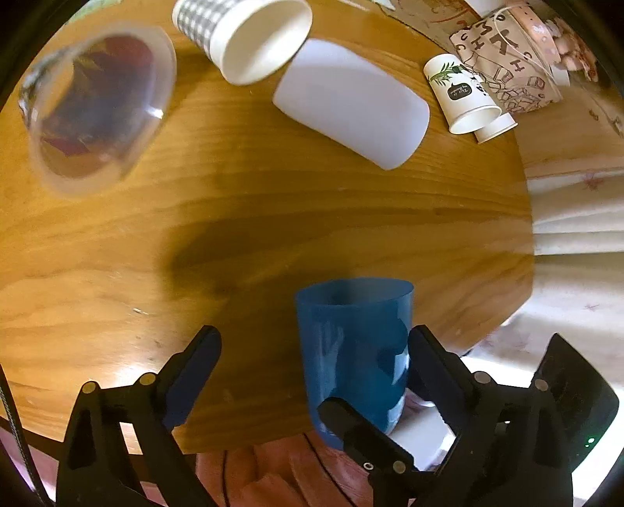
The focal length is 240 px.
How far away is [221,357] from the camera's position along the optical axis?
0.429ft

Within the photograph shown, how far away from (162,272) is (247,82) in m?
0.134

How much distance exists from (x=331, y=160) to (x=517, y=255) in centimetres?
37.1

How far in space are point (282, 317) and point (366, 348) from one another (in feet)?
0.199

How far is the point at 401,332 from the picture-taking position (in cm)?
11.1

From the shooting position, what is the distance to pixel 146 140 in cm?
10.4

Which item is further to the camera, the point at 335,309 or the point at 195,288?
the point at 195,288

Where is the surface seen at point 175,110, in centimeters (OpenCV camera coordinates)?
(-8.8, -9.6, 11.3)

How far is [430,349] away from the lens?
0.087 meters

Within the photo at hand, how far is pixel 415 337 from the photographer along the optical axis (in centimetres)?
10.1

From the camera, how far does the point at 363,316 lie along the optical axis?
0.102 metres

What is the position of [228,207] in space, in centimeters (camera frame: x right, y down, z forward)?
(-4.9, -3.1, 13.1)

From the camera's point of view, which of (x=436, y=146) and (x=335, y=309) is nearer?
(x=335, y=309)

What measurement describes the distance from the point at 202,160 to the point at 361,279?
12.6cm

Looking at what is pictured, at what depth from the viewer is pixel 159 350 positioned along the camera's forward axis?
11.5 centimetres

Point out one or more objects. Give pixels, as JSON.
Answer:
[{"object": "checked paper cup", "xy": [242, 35]}, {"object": "brown paper bag", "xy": [507, 66]}]

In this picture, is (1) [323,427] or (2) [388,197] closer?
(1) [323,427]

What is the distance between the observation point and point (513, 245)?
0.949 feet
